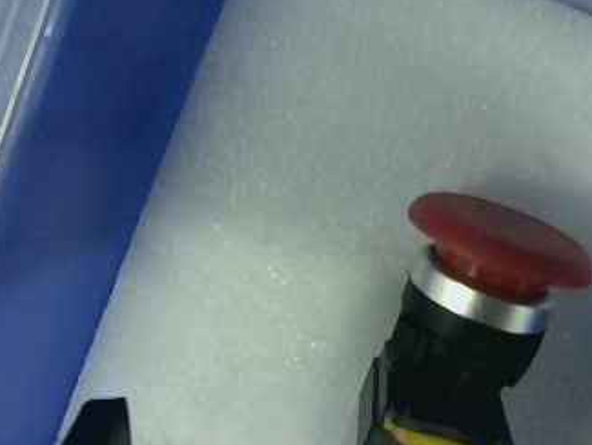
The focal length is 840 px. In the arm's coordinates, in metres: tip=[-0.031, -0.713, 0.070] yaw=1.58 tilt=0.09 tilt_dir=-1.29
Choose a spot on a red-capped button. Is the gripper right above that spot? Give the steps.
Red-capped button: pixel (490, 247)
Where the gripper would land: (381, 412)
Offset right in the image ≈ 0.020 m
Offset up in the image ≈ 0.033 m
Image right, in the arm's axes = (cos(yaw), sin(yaw)) = (cos(1.58), sin(1.58)) = (-0.009, 1.000)
Image up, in the arm's axes = (-sin(yaw), cos(yaw)) = (-1.000, -0.009)
Move = offset right × image right + offset up × image up = 0.020 × (-0.009, 1.000) + 0.033 × (-1.000, -0.009) = (-0.033, 0.020) m
Target = tip + move = (-0.031, -0.713) + (-0.033, 0.020) = (-0.064, -0.693) m
Length of the move = √((-0.033)² + 0.020²) = 0.039 m
Lined up (within 0.02 m)? 0.039 ≥ 0.02, so no
